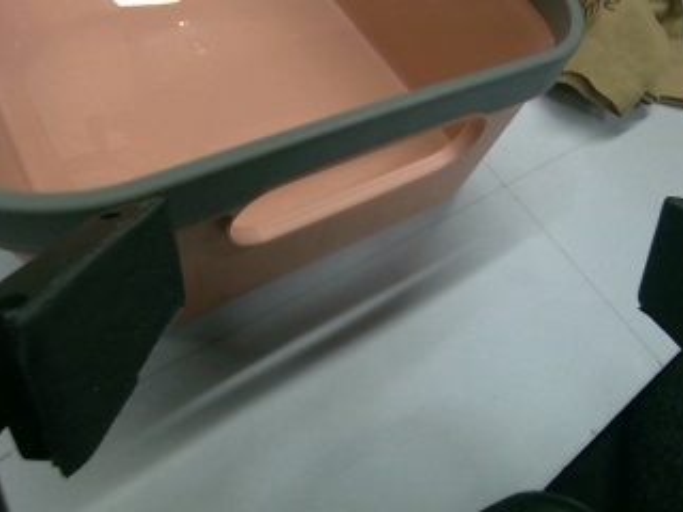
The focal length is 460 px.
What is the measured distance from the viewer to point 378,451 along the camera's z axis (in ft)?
0.517

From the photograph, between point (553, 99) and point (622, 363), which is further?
point (553, 99)

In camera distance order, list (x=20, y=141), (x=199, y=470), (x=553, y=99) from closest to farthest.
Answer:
1. (x=199, y=470)
2. (x=20, y=141)
3. (x=553, y=99)

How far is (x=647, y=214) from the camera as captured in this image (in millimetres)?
230

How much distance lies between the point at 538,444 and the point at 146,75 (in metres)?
0.232

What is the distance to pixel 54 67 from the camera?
21.7 cm

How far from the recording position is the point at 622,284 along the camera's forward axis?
20.6 centimetres

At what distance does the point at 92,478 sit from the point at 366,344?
3.76 inches

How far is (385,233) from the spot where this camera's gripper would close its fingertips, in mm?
95

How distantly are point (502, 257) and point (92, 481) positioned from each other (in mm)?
172

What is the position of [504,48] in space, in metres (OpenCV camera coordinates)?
(0.066, -0.084, 0.181)

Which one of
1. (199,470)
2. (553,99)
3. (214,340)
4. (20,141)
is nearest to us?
(199,470)

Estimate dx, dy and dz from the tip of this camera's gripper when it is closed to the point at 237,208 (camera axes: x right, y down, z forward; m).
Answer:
(-0.039, -0.007, 0.006)

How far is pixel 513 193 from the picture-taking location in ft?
0.730

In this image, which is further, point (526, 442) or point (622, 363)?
point (622, 363)

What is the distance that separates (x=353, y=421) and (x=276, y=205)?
3.67 inches

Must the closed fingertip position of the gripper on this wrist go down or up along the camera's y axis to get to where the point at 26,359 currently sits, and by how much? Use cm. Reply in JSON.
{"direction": "down", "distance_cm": 1.6}

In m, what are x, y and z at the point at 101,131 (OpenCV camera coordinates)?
(-0.101, -0.053, 0.204)

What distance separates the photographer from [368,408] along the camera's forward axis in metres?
0.164

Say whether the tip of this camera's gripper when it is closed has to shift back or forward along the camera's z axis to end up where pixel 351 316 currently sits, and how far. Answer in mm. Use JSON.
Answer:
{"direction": "forward", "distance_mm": 74}

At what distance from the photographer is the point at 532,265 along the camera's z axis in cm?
20.3

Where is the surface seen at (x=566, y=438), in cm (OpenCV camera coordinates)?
(8.5, 6.9, 16.8)

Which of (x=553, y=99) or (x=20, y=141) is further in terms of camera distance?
(x=553, y=99)

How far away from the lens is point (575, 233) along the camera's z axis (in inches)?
8.50

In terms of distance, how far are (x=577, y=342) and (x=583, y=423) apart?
1.31 inches

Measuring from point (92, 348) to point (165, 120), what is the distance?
16.8 centimetres

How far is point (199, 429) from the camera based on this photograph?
6.10 inches
